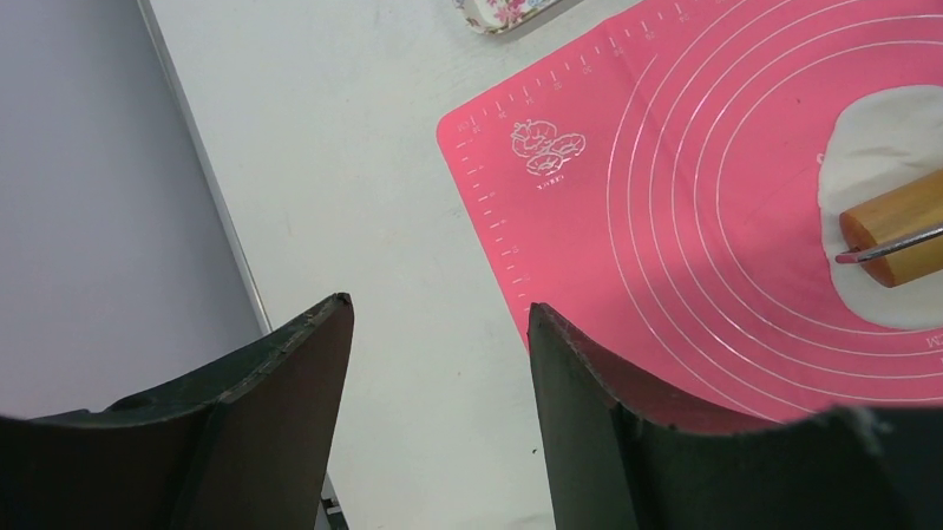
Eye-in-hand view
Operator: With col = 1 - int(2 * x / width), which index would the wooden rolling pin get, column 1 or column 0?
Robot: column 0
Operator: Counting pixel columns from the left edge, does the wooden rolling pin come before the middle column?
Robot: no
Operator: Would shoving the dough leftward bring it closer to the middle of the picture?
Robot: yes
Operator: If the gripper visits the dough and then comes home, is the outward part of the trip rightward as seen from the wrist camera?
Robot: yes
